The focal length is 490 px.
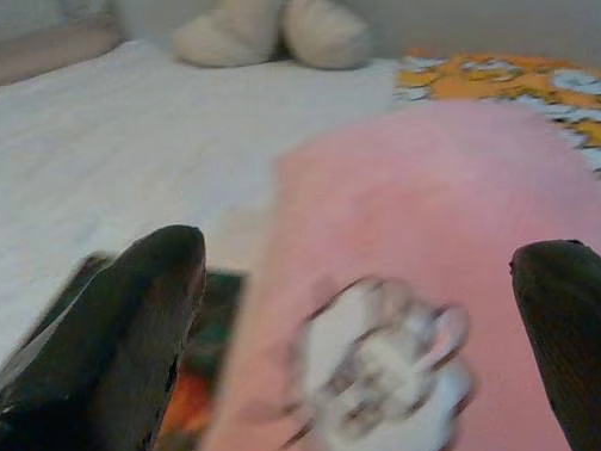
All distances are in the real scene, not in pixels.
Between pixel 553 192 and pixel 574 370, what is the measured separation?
0.575 feet

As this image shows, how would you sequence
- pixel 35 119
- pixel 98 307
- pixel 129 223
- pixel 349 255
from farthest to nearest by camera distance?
pixel 35 119
pixel 129 223
pixel 349 255
pixel 98 307

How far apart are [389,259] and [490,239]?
0.142 ft

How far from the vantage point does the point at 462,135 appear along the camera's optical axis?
0.285 metres

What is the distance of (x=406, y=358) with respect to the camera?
0.590 feet

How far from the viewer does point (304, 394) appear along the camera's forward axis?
0.185 metres

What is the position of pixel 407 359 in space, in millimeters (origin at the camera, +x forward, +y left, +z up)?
(179, -39, -50)

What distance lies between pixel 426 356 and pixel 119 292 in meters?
0.133

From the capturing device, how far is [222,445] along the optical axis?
0.617 ft

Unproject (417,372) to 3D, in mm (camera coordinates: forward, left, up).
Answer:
(175, -42, -53)

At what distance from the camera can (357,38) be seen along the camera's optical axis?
3.571ft

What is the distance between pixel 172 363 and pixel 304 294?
140 millimetres

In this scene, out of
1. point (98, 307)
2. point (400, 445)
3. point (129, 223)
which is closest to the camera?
point (98, 307)

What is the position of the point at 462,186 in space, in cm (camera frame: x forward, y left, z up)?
(23.1, -7.7, 1.8)

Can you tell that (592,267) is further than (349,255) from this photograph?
No

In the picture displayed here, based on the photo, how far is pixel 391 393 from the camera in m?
0.174

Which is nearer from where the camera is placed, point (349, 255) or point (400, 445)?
point (400, 445)

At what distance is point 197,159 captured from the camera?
68.3 cm

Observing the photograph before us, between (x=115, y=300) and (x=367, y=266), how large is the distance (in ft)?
0.508

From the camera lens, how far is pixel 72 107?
87.5cm

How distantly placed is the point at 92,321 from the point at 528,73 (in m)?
1.170

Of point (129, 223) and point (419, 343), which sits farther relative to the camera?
point (129, 223)

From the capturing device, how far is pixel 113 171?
650mm
